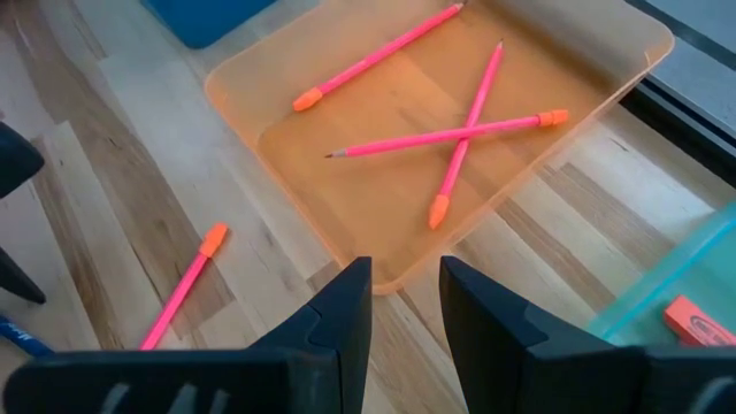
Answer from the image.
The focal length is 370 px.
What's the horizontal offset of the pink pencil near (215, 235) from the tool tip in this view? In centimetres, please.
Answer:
Left: 12.5 centimeters.
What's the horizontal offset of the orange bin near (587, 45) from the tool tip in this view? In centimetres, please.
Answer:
Right: 15.4 centimeters.
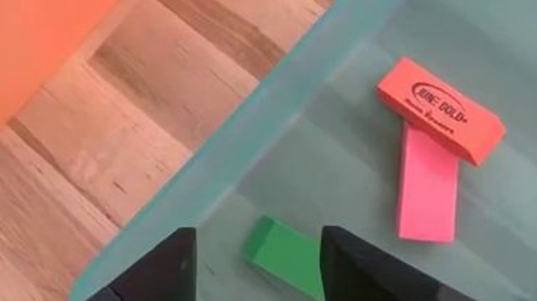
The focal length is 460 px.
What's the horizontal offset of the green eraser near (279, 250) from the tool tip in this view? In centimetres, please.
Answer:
Right: 1.3 centimeters.
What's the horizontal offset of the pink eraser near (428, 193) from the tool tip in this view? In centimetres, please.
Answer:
Right: 7.2 centimeters.
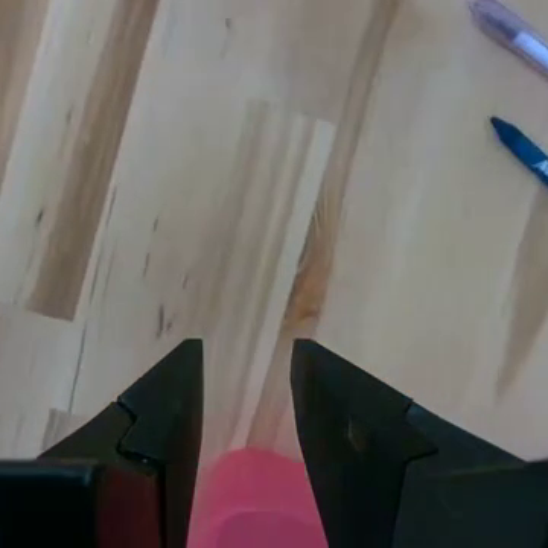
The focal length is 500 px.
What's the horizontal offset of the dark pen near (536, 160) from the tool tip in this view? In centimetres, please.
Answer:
Right: 13.1 centimeters.
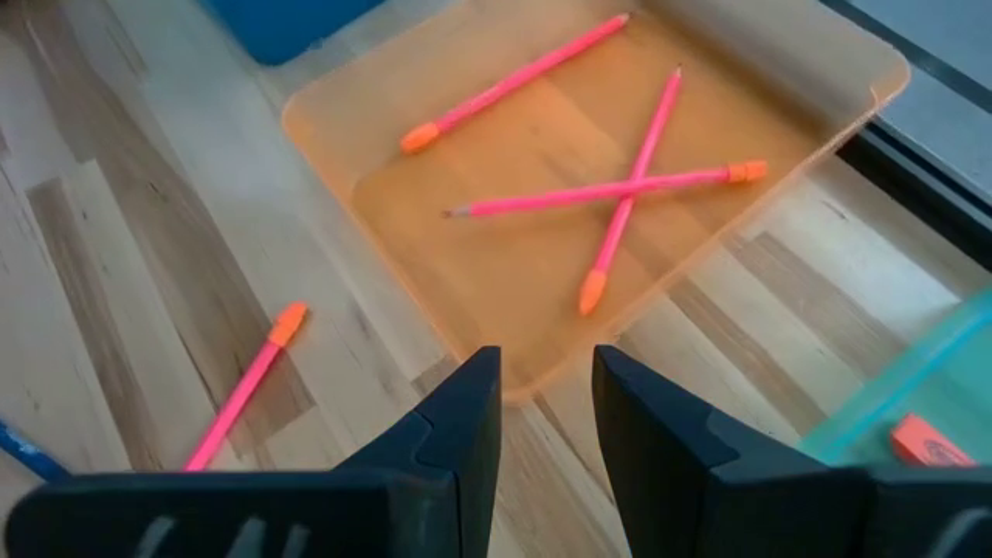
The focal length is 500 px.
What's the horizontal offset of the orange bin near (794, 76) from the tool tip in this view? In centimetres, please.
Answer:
Right: 15.8 centimeters.
